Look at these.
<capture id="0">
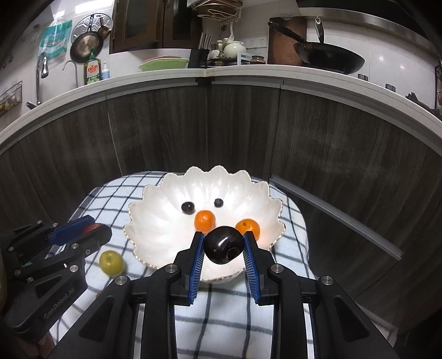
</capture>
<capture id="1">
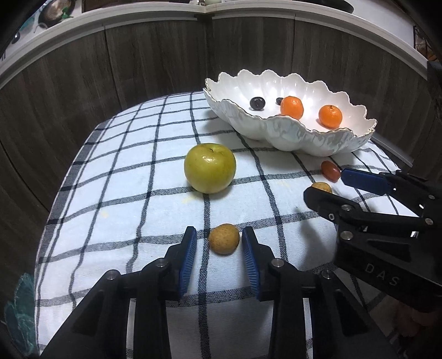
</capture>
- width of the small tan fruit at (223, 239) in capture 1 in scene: 0.9 in
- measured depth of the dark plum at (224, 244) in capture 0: 4.1 in
